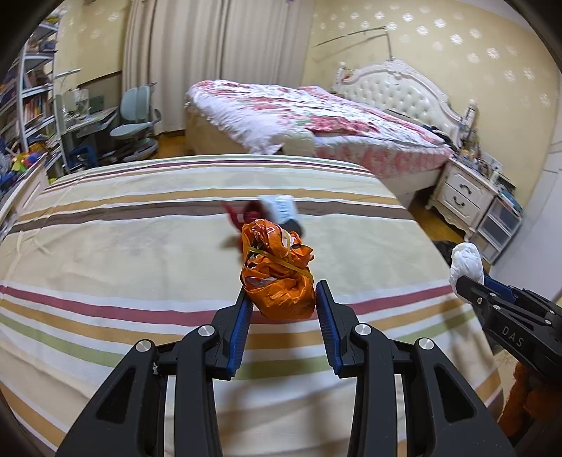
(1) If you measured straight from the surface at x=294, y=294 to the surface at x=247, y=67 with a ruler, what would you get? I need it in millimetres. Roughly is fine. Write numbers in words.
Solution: three thousand forty-three millimetres
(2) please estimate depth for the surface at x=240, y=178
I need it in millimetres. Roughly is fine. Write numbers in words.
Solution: three hundred eleven millimetres
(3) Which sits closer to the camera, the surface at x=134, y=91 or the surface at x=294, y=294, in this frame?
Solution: the surface at x=294, y=294
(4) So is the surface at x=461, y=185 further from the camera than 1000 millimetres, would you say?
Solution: yes
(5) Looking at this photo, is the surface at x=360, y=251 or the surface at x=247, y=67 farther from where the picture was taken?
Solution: the surface at x=247, y=67
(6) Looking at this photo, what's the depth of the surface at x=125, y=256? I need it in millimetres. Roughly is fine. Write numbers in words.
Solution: one hundred seventy-three millimetres
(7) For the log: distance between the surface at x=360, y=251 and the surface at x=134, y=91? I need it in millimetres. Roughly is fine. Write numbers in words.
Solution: two thousand five hundred twenty-eight millimetres
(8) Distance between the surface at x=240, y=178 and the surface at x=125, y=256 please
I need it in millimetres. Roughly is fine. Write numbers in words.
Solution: one hundred ninety-nine millimetres
